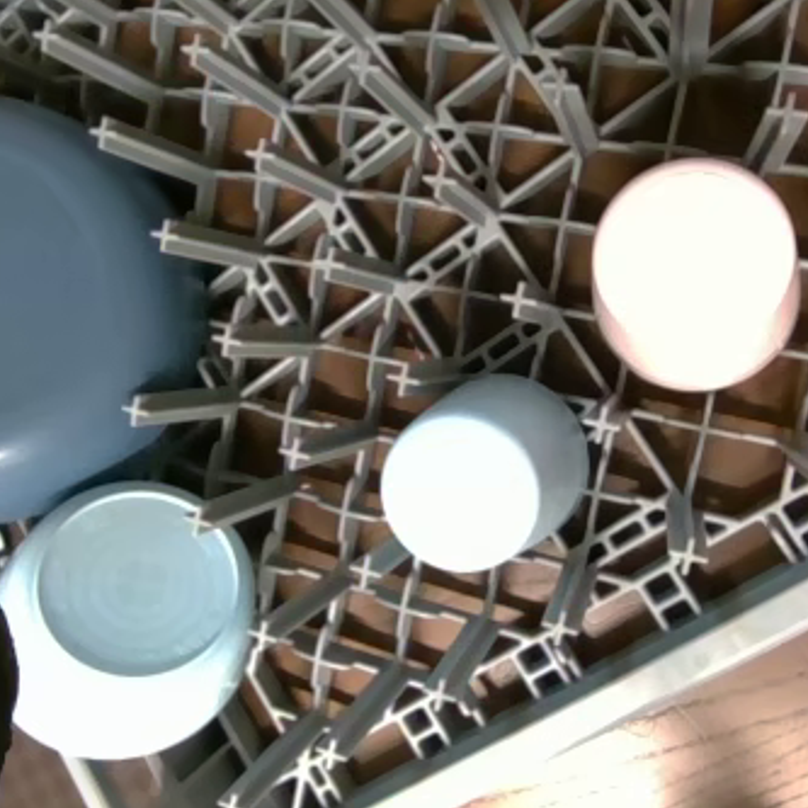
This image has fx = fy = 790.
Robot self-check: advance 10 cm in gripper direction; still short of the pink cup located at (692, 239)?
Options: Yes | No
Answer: Yes
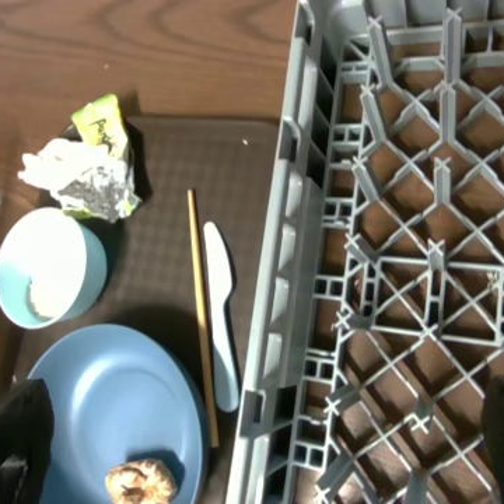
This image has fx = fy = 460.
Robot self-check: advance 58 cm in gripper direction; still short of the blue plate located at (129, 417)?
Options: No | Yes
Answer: No
